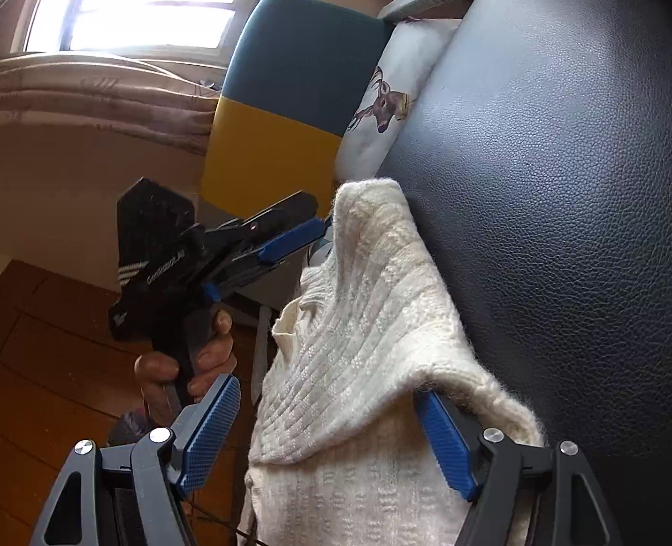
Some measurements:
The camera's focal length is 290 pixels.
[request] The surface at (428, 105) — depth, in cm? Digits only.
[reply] 21.6
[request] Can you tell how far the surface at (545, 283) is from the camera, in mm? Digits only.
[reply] 90
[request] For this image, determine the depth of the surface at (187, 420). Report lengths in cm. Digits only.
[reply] 7.6
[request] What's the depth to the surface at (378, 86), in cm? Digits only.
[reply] 53.3
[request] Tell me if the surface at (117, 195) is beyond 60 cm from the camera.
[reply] Yes.
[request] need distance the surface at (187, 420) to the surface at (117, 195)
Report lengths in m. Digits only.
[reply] 1.445
